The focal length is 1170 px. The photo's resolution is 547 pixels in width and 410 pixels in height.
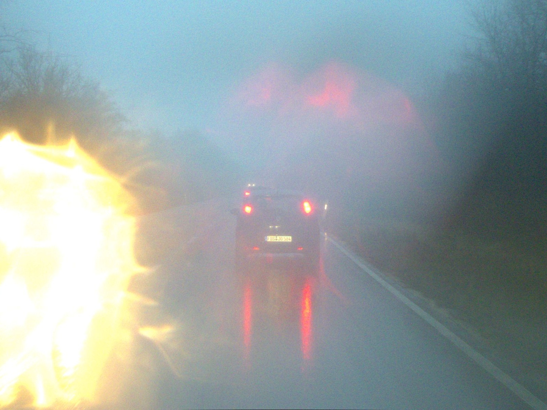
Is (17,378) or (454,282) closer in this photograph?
(17,378)

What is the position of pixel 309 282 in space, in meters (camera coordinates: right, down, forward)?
(0.67, 1.45, 22.04)

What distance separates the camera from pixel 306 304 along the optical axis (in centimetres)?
2210

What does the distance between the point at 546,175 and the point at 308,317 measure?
840 cm

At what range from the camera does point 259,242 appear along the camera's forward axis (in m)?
22.0

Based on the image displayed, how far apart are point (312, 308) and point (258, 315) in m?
1.02

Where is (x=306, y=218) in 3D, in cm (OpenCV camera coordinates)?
(61, 26, 2207)

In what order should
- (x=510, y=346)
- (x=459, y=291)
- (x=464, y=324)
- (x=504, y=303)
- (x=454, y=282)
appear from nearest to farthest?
(x=510, y=346), (x=464, y=324), (x=504, y=303), (x=459, y=291), (x=454, y=282)

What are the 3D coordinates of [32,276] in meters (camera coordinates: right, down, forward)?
(-4.61, 1.37, 22.47)

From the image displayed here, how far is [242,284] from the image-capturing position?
2179 centimetres

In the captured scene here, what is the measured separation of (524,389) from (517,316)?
424cm

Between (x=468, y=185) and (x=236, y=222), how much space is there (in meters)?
19.8

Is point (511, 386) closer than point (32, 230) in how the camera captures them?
Yes

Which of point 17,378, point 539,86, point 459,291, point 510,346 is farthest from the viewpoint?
point 539,86

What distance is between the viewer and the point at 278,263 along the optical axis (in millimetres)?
22043

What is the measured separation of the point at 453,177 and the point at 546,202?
12.6 meters

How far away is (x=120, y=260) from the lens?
22.8m

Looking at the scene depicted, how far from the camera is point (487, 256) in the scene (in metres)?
23.6

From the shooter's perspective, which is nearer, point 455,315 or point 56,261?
point 455,315

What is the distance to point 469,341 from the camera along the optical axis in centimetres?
1149

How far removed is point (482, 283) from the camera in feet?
55.5

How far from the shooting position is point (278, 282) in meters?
22.0

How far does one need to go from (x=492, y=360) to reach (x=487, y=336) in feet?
6.54
